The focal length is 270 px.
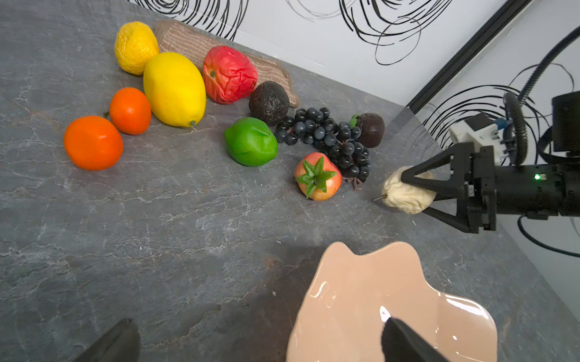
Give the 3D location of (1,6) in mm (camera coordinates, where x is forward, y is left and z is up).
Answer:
(270, 334, 190)

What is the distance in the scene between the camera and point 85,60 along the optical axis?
0.291 meters

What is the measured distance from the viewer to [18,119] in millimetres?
210

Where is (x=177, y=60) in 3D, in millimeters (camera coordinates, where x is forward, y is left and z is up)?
(280, 125, 124)

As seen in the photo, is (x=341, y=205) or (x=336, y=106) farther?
(x=336, y=106)

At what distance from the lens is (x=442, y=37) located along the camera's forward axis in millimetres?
747

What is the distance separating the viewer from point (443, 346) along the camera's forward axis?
27.8 cm

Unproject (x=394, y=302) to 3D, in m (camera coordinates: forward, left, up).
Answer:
(0.281, -0.103, -0.114)

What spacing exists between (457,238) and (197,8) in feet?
2.059

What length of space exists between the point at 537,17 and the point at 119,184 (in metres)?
0.948

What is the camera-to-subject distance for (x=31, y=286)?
156mm

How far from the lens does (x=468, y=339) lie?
27.4cm

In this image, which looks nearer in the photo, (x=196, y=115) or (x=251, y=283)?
(x=251, y=283)

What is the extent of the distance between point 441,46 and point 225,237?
80.2 cm

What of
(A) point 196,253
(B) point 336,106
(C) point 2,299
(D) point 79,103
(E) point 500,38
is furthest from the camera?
(E) point 500,38

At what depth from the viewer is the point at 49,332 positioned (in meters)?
0.149

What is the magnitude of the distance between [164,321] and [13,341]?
8.5cm

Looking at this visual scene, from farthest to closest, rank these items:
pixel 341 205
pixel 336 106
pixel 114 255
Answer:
pixel 336 106 → pixel 341 205 → pixel 114 255

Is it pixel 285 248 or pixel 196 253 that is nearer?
pixel 196 253

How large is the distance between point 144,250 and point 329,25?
60.0 centimetres

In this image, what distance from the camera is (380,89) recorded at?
81.3 cm

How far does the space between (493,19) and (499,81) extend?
149 mm

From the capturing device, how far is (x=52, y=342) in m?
0.147
